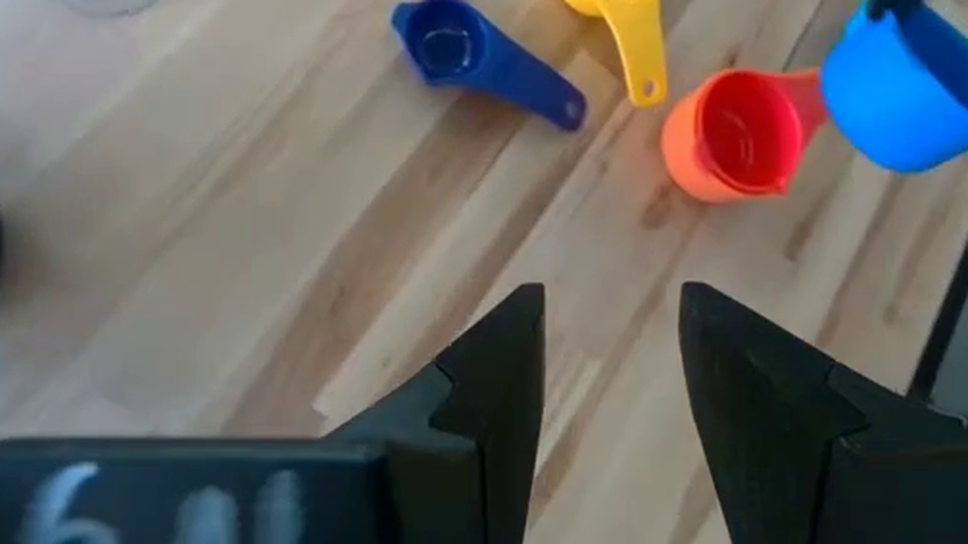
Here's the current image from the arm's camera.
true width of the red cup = 10.1 cm
